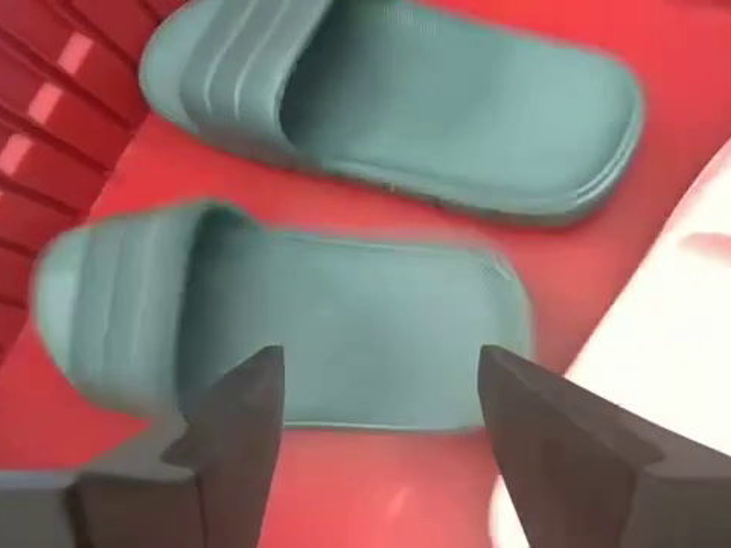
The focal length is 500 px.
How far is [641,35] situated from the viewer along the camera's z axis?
234 millimetres

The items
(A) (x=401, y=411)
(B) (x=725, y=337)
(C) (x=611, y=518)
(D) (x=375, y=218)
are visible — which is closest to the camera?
(C) (x=611, y=518)

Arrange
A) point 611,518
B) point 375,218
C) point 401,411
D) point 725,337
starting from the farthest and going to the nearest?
1. point 375,218
2. point 401,411
3. point 725,337
4. point 611,518

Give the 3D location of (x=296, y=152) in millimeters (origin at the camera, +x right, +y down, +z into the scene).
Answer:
(-33, -57, 233)

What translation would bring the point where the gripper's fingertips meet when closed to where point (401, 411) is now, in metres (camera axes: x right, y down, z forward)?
(0.009, 0.038, 0.097)

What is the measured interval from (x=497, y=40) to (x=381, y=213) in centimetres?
9.6

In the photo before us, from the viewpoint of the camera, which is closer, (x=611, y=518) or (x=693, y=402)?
(x=611, y=518)

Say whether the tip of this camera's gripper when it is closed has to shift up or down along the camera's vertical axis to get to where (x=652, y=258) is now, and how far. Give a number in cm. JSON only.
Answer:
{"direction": "up", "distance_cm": 2.5}

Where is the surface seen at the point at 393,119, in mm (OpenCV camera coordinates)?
(13, -73, 235)

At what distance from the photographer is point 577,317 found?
0.211 meters

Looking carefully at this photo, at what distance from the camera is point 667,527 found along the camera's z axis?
56mm

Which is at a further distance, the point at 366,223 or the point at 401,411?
the point at 366,223

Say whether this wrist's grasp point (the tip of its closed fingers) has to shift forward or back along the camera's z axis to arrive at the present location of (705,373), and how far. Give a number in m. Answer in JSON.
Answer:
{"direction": "forward", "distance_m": 0.052}

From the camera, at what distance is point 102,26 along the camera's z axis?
0.875 feet

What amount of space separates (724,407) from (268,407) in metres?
0.150

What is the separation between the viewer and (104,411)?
26.6 centimetres

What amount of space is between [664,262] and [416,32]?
0.152 m

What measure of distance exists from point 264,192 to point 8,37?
0.470 feet

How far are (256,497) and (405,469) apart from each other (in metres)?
0.151

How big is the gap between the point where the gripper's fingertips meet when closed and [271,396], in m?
0.031

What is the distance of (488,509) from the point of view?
205mm

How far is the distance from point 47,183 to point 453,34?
235mm

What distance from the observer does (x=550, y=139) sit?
213 mm

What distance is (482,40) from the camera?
0.231 metres

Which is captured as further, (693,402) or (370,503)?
(370,503)

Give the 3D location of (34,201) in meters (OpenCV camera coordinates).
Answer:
(-0.189, -0.041, 0.272)

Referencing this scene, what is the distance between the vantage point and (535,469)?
0.083 metres
